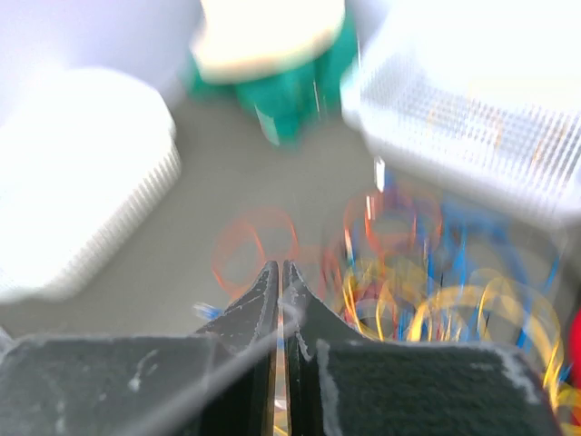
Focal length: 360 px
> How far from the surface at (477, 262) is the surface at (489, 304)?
They're about 5.6 cm apart.
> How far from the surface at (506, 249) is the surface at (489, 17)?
They're about 33.6 cm apart.
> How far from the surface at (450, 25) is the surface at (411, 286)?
They're about 41.0 cm apart.
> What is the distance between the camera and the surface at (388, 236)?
Depth: 50.6 cm.
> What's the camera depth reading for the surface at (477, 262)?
About 46.5 cm from the camera.
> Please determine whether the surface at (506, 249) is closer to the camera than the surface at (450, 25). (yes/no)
Yes
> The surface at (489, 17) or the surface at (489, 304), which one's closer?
The surface at (489, 304) sits closer.
